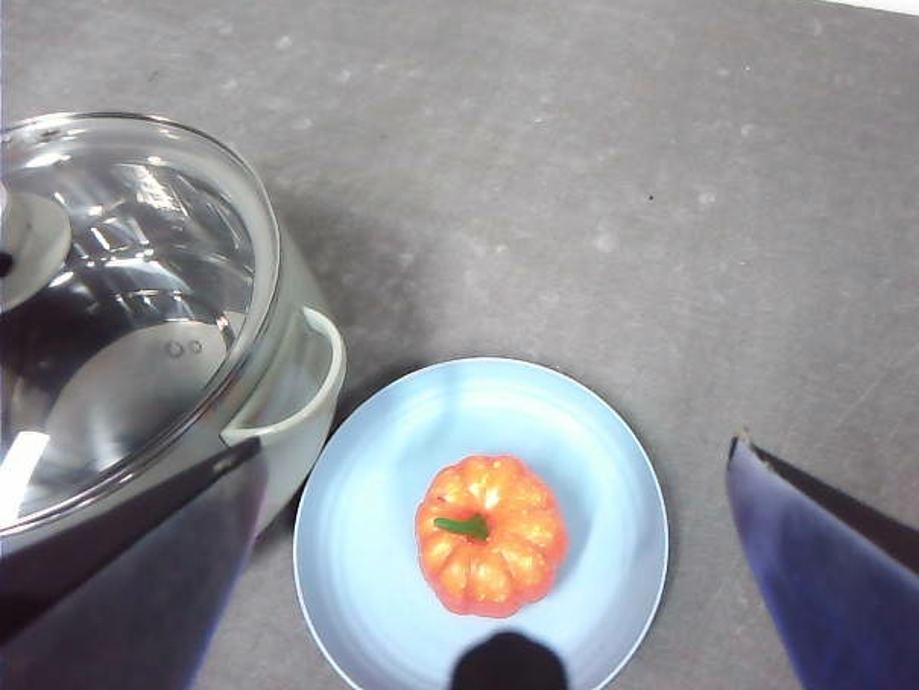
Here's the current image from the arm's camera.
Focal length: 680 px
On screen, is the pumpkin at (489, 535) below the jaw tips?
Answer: yes
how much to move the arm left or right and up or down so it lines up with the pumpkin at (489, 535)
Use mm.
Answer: 4 mm to the left / 144 mm down
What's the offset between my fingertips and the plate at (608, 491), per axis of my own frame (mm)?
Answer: 64 mm to the right / 161 mm down / 218 mm forward
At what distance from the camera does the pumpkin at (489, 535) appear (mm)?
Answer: 333 mm
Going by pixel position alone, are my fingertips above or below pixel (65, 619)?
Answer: above
